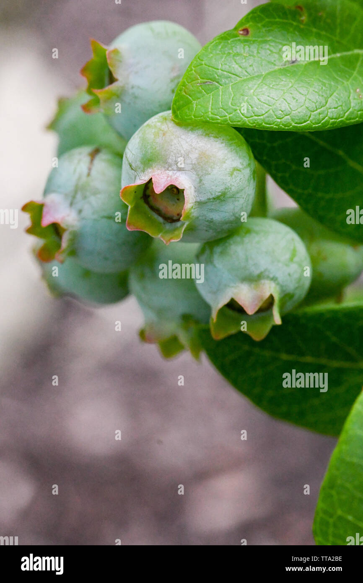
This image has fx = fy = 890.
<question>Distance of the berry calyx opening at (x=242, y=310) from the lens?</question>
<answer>Around 9 cm.</answer>
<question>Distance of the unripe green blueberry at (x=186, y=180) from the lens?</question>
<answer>Around 8 cm.</answer>
